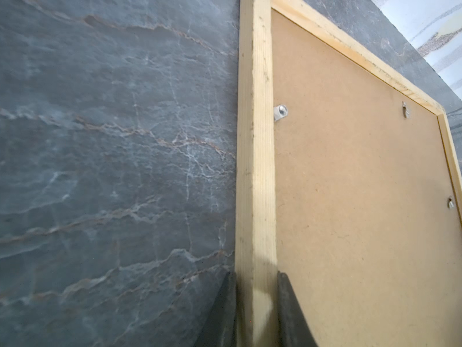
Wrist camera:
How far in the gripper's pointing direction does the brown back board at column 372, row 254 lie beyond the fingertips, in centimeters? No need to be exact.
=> 4 centimeters
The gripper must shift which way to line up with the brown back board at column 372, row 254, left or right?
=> right
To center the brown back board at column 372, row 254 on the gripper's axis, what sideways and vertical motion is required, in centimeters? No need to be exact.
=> 9 centimeters to the right / 3 centimeters down
